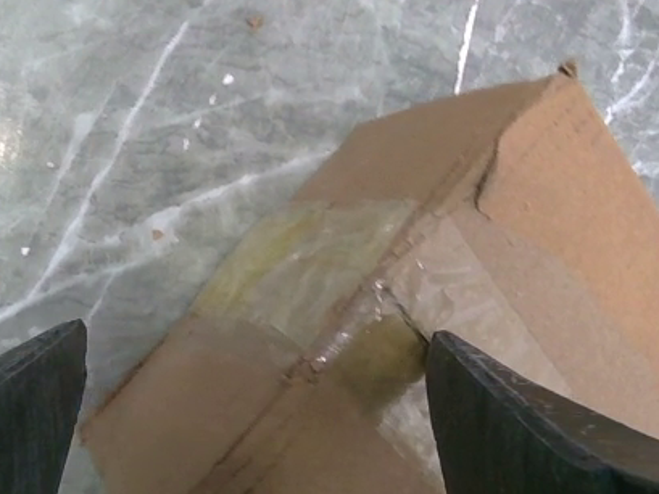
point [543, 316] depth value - 16.7 centimetres.
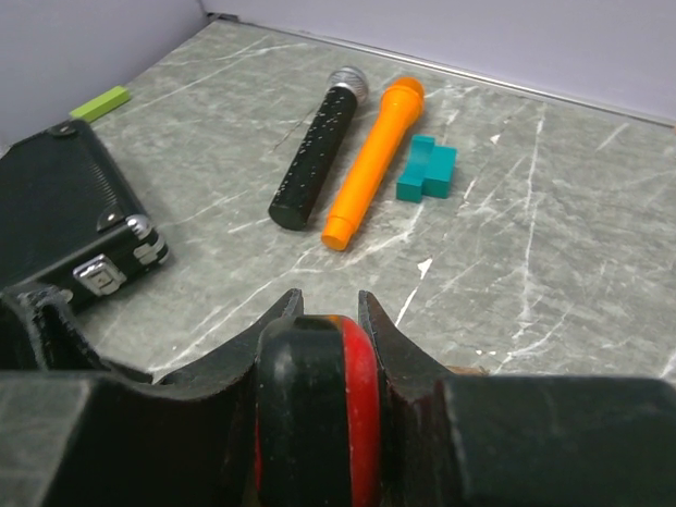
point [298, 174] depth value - 42.4 centimetres.
